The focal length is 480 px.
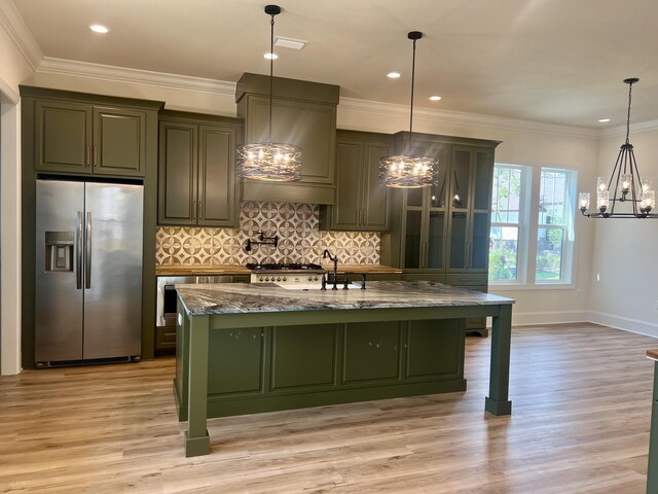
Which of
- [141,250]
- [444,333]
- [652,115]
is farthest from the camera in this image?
[652,115]

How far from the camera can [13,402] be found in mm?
3510

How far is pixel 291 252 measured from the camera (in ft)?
19.0

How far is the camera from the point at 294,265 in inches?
220

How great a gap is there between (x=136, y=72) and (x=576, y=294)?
266 inches

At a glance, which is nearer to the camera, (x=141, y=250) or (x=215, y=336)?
(x=215, y=336)

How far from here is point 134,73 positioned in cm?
504

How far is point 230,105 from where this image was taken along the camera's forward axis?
5.46 meters

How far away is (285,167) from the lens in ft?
11.0

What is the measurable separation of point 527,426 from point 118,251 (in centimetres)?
375

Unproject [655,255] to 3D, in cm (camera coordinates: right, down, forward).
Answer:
(440, 12, 648)

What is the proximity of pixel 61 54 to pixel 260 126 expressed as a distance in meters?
1.98

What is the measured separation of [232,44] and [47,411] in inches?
127

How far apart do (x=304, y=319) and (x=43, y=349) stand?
279 cm

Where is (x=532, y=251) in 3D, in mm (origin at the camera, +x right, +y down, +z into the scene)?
(2977, 68, 7047)

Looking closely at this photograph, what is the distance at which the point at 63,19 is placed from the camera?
3.75m

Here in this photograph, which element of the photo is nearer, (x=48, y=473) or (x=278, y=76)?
(x=48, y=473)

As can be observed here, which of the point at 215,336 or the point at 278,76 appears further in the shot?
the point at 278,76

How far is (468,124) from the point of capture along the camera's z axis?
6621 millimetres

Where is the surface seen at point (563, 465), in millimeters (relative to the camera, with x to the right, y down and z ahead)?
(1386, 1289, 2836)

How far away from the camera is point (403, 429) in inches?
128

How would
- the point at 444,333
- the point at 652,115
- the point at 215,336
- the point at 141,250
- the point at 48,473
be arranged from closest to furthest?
the point at 48,473, the point at 215,336, the point at 444,333, the point at 141,250, the point at 652,115

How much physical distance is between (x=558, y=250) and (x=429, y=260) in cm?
273
